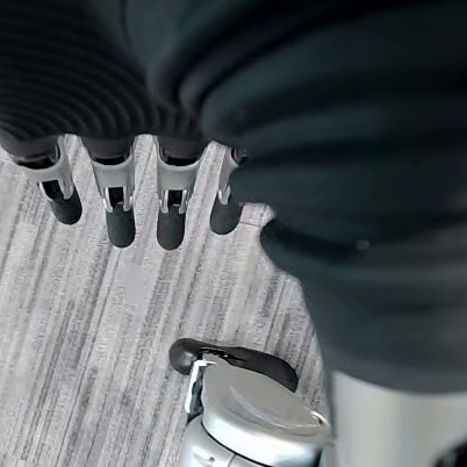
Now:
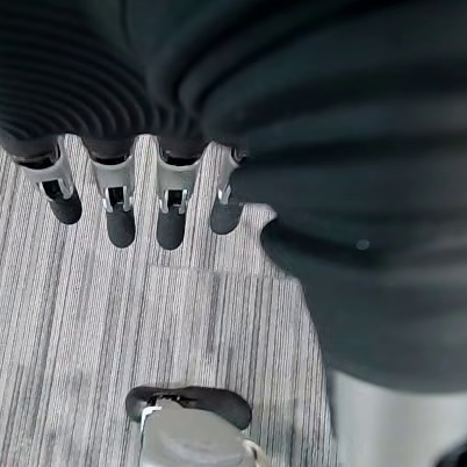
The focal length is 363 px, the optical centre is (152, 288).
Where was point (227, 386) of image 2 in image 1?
[276, 352]
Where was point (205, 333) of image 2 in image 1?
[262, 298]
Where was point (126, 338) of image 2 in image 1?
[179, 290]
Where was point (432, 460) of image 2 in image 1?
on the gripper
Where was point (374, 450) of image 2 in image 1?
on the gripper
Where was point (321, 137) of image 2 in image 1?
on the gripper
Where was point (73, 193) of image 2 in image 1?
on the gripper
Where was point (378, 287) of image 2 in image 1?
on the gripper
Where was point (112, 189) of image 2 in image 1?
on the gripper
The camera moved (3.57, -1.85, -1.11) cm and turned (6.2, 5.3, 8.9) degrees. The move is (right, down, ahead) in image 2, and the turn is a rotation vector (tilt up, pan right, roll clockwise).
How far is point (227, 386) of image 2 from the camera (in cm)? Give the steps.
Match in image 1: (276, 352)
Lens distortion: small
Corrected for the turn = (276, 352) rotated by (-6.2, -5.3, -8.9) degrees = (253, 373)
Parallax in x = 253 - 227 = 26 px
Pixels from centre = 253 - 152 = 101 px
Depth = (focal length * move right - pixels from centre * move ahead) / parallax = (363 * 3.57 - 101 * (-1.11)) / 26 = (1295.91 - (-112.11)) / 26 = 1408.02 / 26 = 54.2 cm
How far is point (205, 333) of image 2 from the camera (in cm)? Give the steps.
Match in image 1: (262, 298)
Lens distortion: small
Corrected for the turn = (262, 298) rotated by (-6.2, -5.3, -8.9) degrees = (230, 322)
Parallax in x = 230 - 205 = 25 px
Pixels from centre = 230 - 152 = 78 px
Depth = (focal length * move right - pixels from centre * move ahead) / parallax = (363 * 3.57 - 78 * (-1.11)) / 25 = (1295.91 - (-86.58)) / 25 = 1382.49 / 25 = 55.3 cm
